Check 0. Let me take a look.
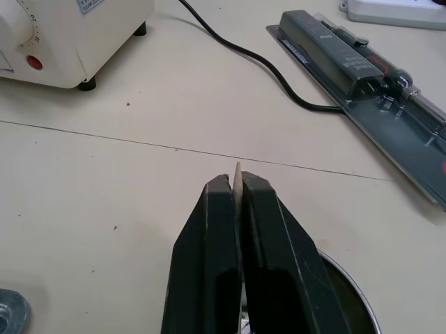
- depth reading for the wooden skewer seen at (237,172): 9.4 cm
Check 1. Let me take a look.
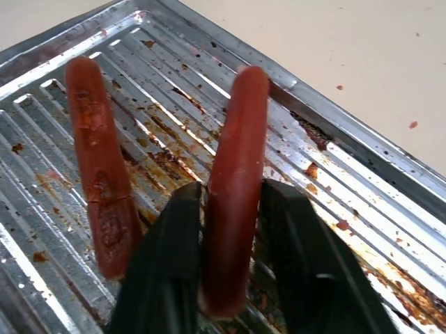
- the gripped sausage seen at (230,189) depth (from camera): 9.3 cm
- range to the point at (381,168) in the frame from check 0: 23.1 cm
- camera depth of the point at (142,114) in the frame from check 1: 13.4 cm
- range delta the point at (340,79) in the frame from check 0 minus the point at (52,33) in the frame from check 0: 8.6 cm
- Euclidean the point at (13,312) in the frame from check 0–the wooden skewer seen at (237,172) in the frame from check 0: 14.8 cm
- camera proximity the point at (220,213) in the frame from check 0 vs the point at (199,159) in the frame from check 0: The point at (220,213) in the frame from check 0
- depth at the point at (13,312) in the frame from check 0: 14.6 cm
